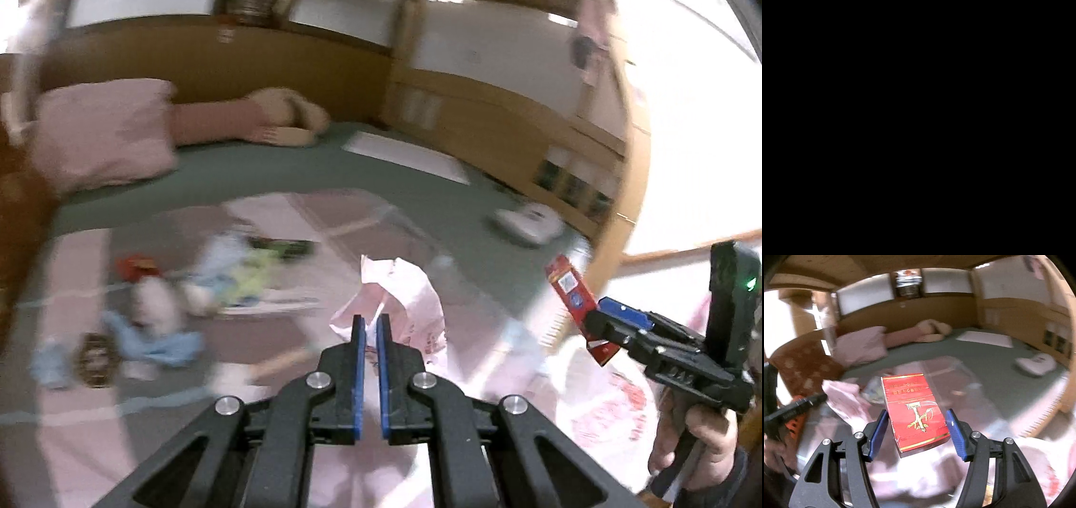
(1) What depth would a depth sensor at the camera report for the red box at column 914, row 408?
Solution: About 12.9 cm.
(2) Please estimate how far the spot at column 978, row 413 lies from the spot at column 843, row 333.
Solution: About 163.8 cm apart.
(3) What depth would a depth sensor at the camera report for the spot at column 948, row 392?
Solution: Looks like 45.5 cm.
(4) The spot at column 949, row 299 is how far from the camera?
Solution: Approximately 125.4 cm.
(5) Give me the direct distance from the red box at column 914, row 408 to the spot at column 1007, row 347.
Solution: Straight line: 99.8 cm.
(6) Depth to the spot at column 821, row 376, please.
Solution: 57.3 cm.
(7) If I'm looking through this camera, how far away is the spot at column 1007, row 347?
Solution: Depth: 74.8 cm.
